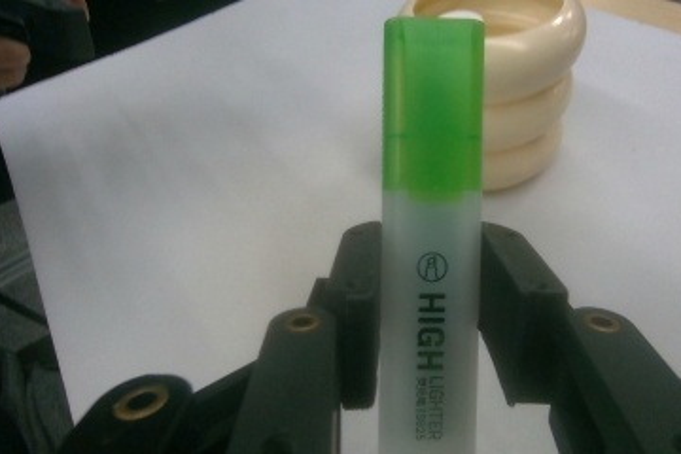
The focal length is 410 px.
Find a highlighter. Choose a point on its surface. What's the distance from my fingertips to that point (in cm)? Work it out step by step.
Where the fingertips would meet: pixel (424, 259), depth ≈ 11.2 cm
Highlighter: pixel (434, 46), depth ≈ 8.0 cm
Forward = object depth - fingertip depth = 8.0 - 11.2 = -3.2 cm
Right of the fingertips ≈ -0.1 cm
Down from the fingertips ≈ -4.4 cm
Straight-line distance = √(forward² + right² + down²) = √((-3.2)² + (-0.1)² + (-4.4)²) = 5.4 cm
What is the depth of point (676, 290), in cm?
20.6
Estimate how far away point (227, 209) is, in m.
0.281
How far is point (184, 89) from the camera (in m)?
0.386
